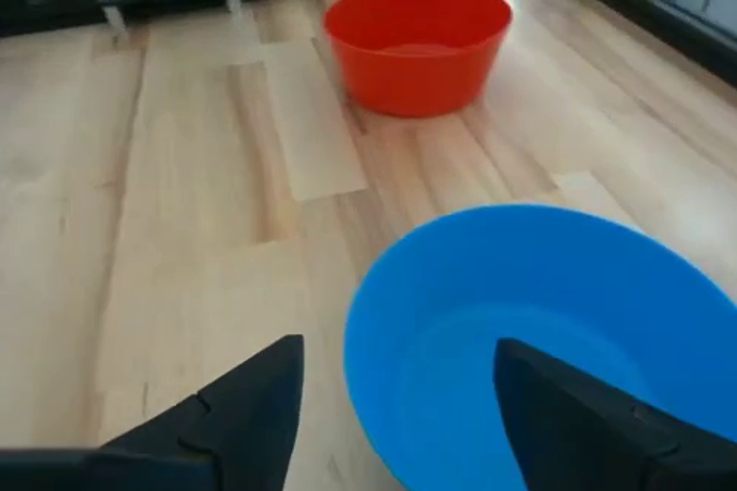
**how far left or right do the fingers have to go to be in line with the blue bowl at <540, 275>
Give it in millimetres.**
right: 60

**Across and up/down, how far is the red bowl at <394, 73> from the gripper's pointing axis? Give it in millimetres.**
right: 8, up: 65

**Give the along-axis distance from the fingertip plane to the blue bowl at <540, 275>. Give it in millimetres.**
84

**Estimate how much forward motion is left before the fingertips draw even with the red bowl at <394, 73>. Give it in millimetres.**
210

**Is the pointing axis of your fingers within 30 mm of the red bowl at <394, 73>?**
no

